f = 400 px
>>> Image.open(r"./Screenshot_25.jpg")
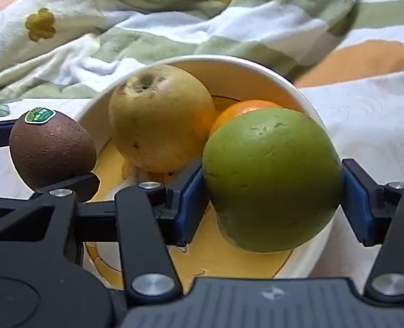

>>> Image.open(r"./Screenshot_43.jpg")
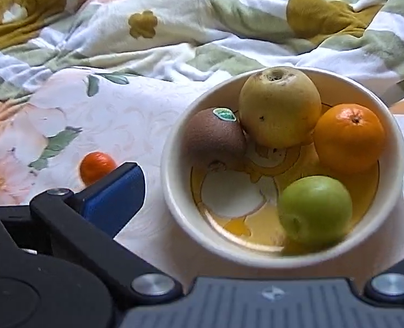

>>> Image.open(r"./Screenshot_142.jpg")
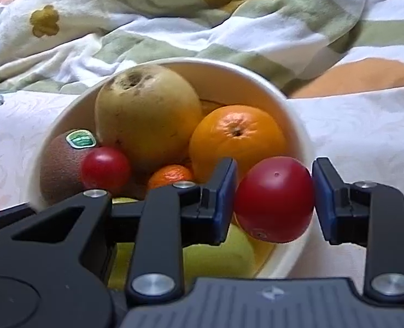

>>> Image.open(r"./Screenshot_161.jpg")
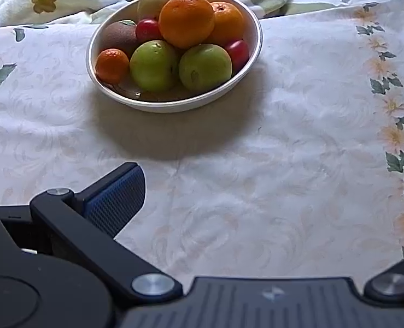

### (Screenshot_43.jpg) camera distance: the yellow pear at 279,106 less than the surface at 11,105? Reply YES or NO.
YES

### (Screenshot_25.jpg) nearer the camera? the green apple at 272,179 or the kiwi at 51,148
The green apple

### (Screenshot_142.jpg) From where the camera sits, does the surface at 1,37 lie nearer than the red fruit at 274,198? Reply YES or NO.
NO

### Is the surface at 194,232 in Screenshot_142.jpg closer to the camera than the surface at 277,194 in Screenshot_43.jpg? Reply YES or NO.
YES

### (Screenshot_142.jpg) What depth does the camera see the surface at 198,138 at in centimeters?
24.1 centimeters

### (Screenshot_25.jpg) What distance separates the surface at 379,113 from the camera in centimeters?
27.1 centimeters

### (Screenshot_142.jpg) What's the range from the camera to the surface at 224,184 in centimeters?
11.8 centimeters

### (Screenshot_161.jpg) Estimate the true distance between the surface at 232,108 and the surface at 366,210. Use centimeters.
17.0 centimeters

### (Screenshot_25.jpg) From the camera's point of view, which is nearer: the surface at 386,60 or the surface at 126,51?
The surface at 386,60

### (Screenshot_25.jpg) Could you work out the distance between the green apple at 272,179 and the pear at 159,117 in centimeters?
14.4 centimeters

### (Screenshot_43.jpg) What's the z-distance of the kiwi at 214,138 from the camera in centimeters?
33.2 centimeters

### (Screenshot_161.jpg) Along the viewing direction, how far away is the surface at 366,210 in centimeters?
33.4 centimeters

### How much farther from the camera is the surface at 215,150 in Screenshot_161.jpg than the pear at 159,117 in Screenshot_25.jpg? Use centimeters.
14.5 centimeters

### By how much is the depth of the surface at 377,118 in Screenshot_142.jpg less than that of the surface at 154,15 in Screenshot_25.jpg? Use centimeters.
37.6 centimeters

